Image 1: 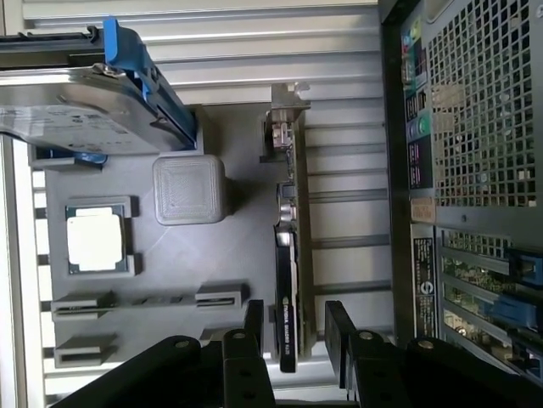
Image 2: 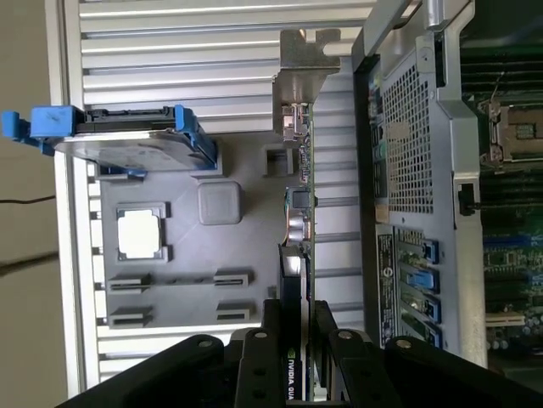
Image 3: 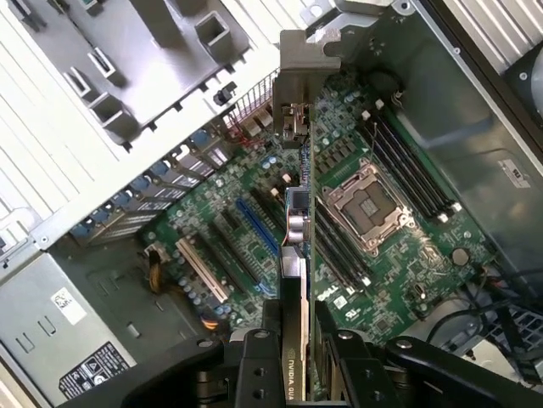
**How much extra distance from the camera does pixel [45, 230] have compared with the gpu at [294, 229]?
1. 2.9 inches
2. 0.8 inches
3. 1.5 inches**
1. 2.9 inches

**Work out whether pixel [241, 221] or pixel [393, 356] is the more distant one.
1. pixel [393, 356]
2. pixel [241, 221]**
2. pixel [241, 221]

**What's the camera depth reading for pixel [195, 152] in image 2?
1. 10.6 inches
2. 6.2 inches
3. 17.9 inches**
1. 10.6 inches

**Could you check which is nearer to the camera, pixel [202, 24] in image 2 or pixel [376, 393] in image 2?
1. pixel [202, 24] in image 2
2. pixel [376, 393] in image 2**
2. pixel [376, 393] in image 2

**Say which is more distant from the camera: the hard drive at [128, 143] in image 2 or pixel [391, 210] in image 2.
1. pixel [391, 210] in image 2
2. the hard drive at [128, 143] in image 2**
1. pixel [391, 210] in image 2

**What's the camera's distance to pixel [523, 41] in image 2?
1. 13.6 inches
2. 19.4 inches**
1. 13.6 inches

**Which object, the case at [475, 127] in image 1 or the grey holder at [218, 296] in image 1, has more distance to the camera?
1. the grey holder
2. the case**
1. the grey holder

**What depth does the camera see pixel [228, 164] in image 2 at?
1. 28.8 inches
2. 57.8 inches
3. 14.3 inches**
3. 14.3 inches

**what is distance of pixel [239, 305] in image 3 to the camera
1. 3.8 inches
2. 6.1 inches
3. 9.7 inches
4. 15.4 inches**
4. 15.4 inches

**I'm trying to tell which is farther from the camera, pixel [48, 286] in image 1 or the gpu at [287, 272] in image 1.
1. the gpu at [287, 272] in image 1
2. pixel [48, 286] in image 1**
2. pixel [48, 286] in image 1

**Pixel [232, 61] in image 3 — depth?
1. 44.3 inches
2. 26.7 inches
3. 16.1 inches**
3. 16.1 inches

